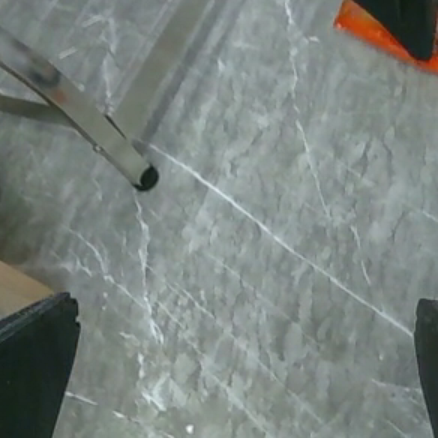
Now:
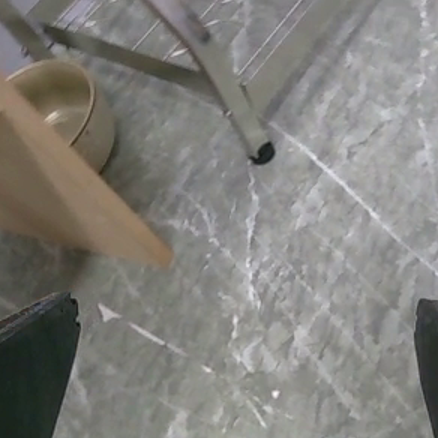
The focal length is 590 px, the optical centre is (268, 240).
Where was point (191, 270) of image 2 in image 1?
[89, 313]
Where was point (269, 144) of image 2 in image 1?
[151, 169]
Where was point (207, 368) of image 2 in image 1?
[119, 413]
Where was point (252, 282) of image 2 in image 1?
[153, 316]
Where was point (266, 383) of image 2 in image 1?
[179, 419]
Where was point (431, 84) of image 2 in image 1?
[304, 84]
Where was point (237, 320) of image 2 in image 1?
[143, 358]
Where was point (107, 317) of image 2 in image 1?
hidden
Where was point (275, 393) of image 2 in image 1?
[189, 428]
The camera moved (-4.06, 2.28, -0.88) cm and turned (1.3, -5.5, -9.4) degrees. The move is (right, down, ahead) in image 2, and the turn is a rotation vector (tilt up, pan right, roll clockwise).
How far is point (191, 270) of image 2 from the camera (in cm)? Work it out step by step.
In image 1: (89, 313)
Lens distortion: small
With the camera's turn undone = (89, 313) rotated by (-1.3, 5.5, 9.4) degrees = (138, 300)
Shift in x = 138 - 191 = -53 px
Pixels from centre = 138 - 268 = -130 px
Depth = (focal length · move right - pixels from centre · move ahead) / shift = (590 · (-4.06) - (-130) · (-0.88)) / (-53) = (-2395.4 - 114.4) / (-53) = -2509.8 / (-53) = 47.4 cm
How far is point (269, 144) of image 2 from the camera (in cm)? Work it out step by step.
In image 1: (151, 169)
Lens distortion: small
With the camera's turn undone = (151, 169) rotated by (-1.3, 5.5, 9.4) degrees = (221, 170)
Shift in x = 221 - 269 = -48 px
Pixels from centre = 221 - 268 = -47 px
Depth = (focal length · move right - pixels from centre · move ahead) / shift = (590 · (-4.06) - (-47) · (-0.88)) / (-48) = (-2395.4 - 41.36) / (-48) = -2436.76 / (-48) = 50.8 cm
